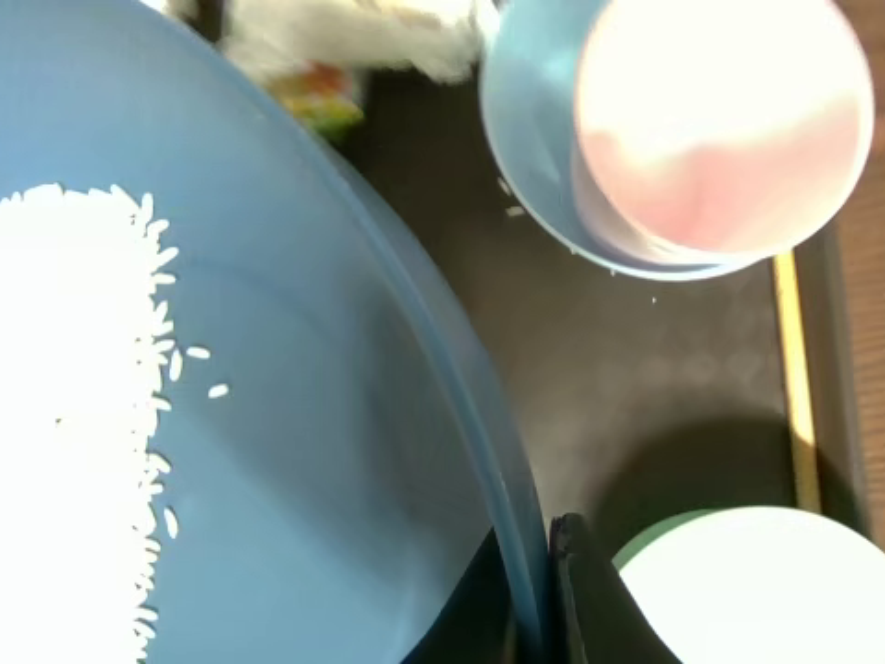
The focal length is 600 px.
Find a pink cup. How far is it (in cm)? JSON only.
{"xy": [723, 94], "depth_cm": 15.0}
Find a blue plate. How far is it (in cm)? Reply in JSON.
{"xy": [327, 495], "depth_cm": 11.9}
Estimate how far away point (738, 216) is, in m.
0.149
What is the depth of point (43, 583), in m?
0.132
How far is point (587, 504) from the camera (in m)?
0.227
